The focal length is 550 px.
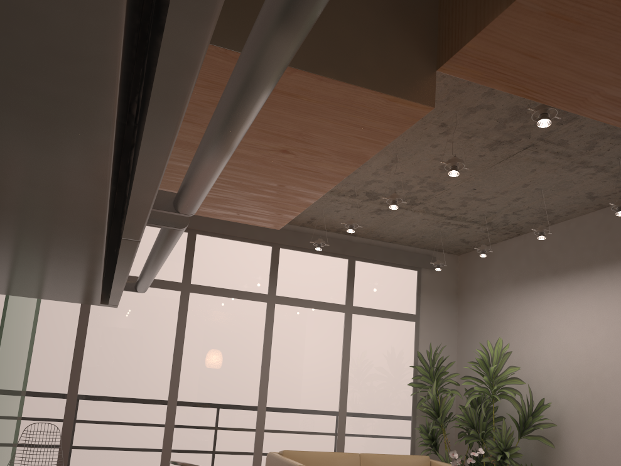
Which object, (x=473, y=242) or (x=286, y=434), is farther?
(x=473, y=242)

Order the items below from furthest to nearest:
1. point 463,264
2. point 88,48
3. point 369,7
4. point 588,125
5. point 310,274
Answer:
point 463,264 → point 310,274 → point 588,125 → point 369,7 → point 88,48

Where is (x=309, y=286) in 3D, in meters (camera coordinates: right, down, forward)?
(-0.02, 0.65, 6.79)

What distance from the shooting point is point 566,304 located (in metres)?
5.77

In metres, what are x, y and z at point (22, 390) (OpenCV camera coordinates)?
(-1.75, 0.95, 3.26)

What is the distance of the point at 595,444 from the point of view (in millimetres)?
5090

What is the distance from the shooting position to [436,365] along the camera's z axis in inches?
283

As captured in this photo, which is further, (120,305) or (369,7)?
(120,305)

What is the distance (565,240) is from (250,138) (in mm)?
4382

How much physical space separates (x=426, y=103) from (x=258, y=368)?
4568 mm

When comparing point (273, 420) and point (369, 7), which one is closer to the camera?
point (369, 7)

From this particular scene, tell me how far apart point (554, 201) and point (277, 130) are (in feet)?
12.4

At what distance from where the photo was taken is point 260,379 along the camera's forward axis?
248 inches

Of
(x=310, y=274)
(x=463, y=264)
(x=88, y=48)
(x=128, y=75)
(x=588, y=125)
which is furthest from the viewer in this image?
(x=463, y=264)

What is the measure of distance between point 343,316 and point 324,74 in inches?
193

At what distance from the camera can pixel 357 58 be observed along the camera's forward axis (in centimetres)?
234

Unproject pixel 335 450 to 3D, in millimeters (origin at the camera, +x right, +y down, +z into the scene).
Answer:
(299, 2593, 6411)

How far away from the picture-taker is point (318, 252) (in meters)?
6.94

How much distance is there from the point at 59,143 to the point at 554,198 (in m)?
5.67

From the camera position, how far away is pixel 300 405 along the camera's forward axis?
6386 mm

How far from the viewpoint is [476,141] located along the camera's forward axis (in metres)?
4.41

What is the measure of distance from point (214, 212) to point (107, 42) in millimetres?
3876

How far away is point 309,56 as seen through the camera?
2256 millimetres
